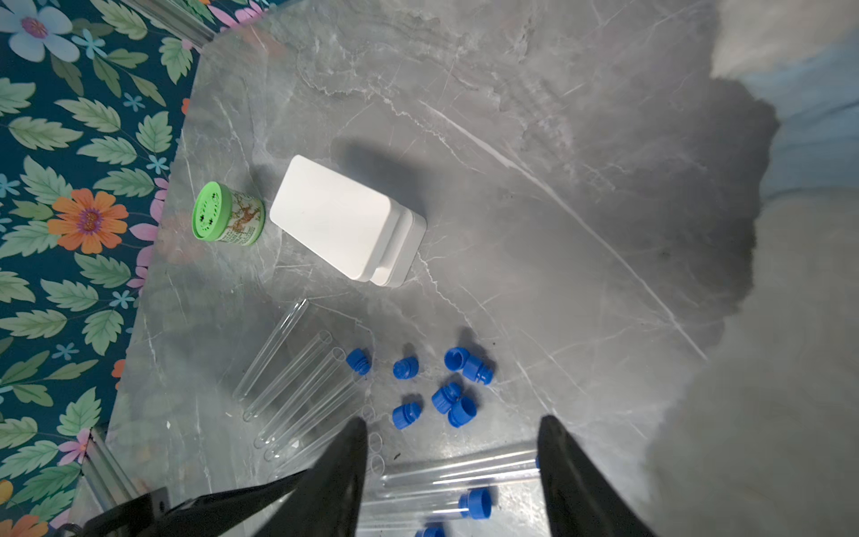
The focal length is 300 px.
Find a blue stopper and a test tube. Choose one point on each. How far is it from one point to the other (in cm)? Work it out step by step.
Blue stopper: pixel (448, 394), depth ≈ 22.4 cm
Test tube: pixel (284, 327), depth ≈ 34.2 cm
Offset across the image ≈ 18.6 cm
Depth offset = 34.2 - 22.4 = 11.8 cm
Total distance = √(offset across the image² + depth offset²) = √(18.6² + 11.8²) = 22.0 cm
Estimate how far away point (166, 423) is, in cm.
43.8
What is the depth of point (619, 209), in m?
0.200
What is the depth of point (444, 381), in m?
0.239
